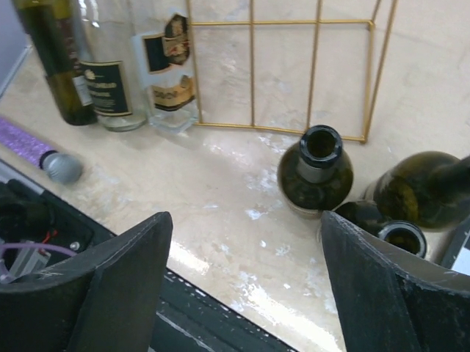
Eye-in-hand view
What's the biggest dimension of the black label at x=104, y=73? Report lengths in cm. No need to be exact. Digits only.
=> 8
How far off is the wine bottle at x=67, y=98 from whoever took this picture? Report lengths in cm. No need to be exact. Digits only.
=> 49
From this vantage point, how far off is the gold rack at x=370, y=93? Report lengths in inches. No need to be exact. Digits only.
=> 20
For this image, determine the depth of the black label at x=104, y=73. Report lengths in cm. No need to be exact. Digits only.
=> 44
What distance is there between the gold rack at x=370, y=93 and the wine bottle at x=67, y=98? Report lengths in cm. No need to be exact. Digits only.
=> 47
